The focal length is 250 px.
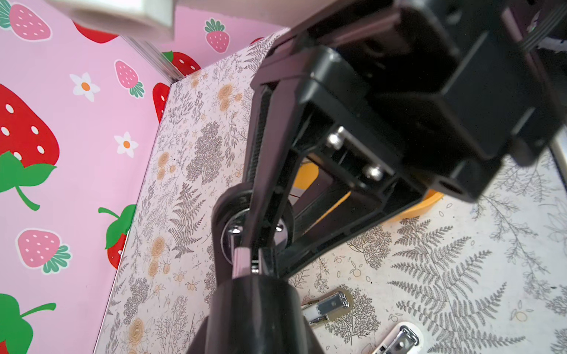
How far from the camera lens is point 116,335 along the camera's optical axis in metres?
0.45

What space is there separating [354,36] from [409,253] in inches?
11.50

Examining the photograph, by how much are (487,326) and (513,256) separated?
0.07 m

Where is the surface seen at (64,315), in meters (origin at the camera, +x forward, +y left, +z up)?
(0.445, 0.439, -0.259)

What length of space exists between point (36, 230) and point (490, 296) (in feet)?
2.28

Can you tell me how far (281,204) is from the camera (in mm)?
90

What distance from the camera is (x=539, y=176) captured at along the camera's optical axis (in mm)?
288

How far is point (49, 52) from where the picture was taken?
491mm

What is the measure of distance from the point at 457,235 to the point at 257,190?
0.29 m

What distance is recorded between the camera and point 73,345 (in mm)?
451

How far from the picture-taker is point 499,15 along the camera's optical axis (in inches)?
2.32

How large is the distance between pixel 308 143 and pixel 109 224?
2.101ft

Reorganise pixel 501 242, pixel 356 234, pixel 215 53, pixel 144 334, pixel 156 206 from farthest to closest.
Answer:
1. pixel 215 53
2. pixel 156 206
3. pixel 144 334
4. pixel 501 242
5. pixel 356 234

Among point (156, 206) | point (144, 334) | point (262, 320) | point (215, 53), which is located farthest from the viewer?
point (215, 53)

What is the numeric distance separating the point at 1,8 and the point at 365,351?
0.81 m

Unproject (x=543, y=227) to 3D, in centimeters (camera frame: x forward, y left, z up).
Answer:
(27.0, -25.0, -4.6)

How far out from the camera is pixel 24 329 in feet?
1.28

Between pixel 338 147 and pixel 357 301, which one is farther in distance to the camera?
pixel 357 301

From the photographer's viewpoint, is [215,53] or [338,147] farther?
[215,53]

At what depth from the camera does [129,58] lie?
0.66 meters

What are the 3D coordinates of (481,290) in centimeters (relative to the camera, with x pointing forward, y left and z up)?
(26.8, -19.5, -10.6)

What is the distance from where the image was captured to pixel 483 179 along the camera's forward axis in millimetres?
84

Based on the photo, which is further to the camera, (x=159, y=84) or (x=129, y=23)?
(x=159, y=84)
